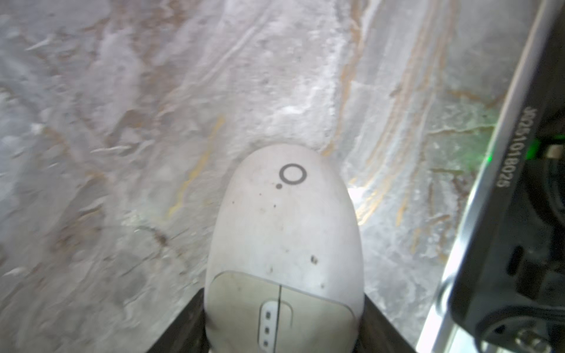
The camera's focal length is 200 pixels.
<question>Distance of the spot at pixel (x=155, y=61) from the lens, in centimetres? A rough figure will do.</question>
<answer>The camera sees the spot at pixel (x=155, y=61) at a depth of 11 centimetres.</answer>
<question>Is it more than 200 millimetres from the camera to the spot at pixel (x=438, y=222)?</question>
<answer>no</answer>
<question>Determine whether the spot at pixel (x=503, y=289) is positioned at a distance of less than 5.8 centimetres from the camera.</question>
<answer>no</answer>
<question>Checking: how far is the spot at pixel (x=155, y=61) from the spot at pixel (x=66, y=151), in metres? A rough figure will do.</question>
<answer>The distance from the spot at pixel (x=155, y=61) to the spot at pixel (x=66, y=151) is 0.07 metres.</answer>
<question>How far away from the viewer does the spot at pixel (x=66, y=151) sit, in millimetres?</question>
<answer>The spot at pixel (x=66, y=151) has a depth from the camera of 108 millimetres.</answer>
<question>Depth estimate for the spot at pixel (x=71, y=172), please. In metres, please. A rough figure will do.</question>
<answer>Along the camera's viewing axis, the spot at pixel (x=71, y=172) is 0.11 metres out.</answer>
